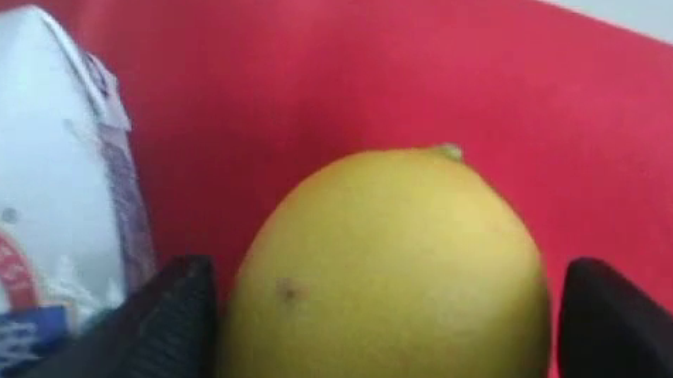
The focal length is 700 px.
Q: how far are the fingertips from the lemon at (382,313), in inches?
Around 1.1 in, I'd say.

